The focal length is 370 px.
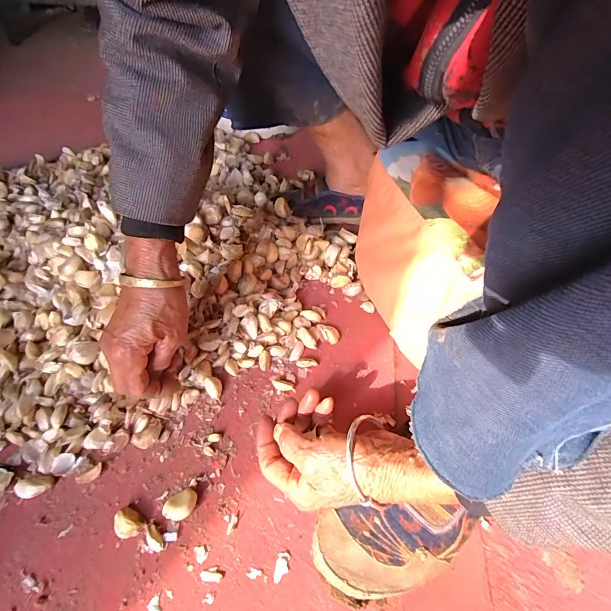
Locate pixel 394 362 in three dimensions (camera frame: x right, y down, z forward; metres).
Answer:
(0.102, 0.065, 0.422)

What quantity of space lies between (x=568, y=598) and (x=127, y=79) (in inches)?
20.37

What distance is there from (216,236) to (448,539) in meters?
0.413

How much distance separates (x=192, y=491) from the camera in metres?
0.329

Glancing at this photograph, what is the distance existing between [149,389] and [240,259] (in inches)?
7.99

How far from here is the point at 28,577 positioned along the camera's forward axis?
0.968 ft

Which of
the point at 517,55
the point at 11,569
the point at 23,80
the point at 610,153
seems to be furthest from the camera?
the point at 23,80

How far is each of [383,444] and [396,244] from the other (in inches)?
8.30

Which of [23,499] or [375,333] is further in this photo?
[375,333]

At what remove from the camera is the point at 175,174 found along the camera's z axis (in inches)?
11.68

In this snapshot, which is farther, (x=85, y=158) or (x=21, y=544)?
(x=85, y=158)

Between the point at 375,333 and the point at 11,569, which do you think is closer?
the point at 11,569

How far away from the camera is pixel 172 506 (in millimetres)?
318

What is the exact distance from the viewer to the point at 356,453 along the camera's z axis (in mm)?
261

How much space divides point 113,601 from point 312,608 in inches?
6.07

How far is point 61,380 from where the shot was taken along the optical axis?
1.282 ft

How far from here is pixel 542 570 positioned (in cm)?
29.7

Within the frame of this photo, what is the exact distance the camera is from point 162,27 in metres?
0.265

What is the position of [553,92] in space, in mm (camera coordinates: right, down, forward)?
(58, -50, 86)

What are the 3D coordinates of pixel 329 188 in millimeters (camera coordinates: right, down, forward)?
(34, -167, 525)

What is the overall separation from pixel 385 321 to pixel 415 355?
0.058m

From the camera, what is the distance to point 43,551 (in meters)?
0.308

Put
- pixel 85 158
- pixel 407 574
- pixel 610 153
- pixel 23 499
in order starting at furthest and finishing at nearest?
pixel 85 158, pixel 23 499, pixel 407 574, pixel 610 153
